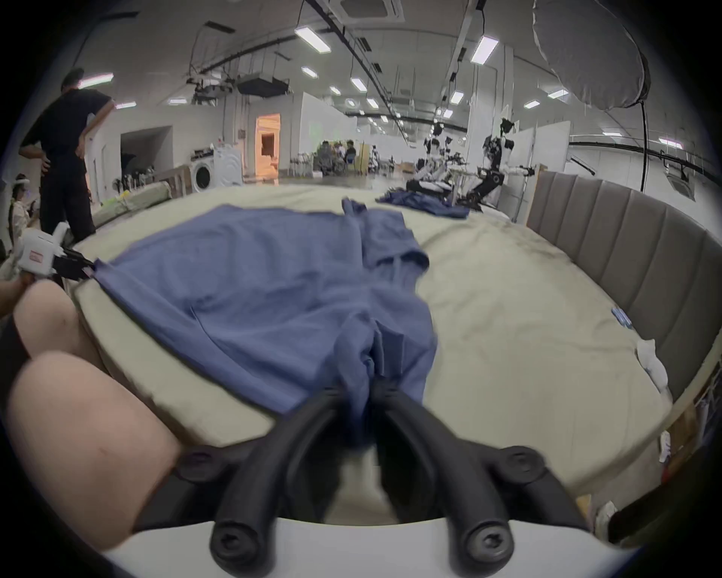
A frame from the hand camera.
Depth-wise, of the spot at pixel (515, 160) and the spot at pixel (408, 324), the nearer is the spot at pixel (408, 324).
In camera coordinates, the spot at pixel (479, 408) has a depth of 13.7 centimeters.
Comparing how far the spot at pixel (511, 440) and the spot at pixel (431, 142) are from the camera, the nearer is the spot at pixel (511, 440).
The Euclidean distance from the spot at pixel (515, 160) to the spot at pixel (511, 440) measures 431.8 centimeters.
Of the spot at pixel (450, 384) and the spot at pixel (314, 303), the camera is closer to the spot at pixel (450, 384).
